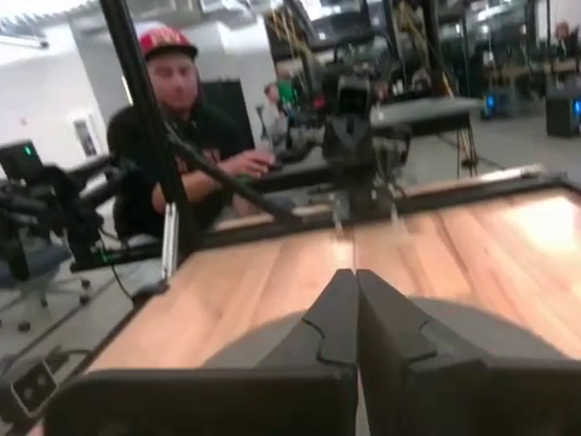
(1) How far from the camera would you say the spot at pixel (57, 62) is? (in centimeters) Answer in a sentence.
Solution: Measured from the camera, the spot at pixel (57, 62) is 261.7cm away.
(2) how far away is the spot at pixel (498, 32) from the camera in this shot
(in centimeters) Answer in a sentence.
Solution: Seen from the camera, the spot at pixel (498, 32) lies at a depth of 399.3cm.
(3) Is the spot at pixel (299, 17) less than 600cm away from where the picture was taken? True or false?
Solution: True
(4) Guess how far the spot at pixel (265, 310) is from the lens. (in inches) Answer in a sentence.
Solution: Relative to the camera, the spot at pixel (265, 310) sits at a depth of 20.5in.
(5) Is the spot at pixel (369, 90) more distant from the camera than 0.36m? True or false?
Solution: True
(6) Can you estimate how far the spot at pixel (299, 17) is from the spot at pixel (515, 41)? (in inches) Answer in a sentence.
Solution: The spot at pixel (299, 17) lies at a distance from the spot at pixel (515, 41) of about 110.3in.
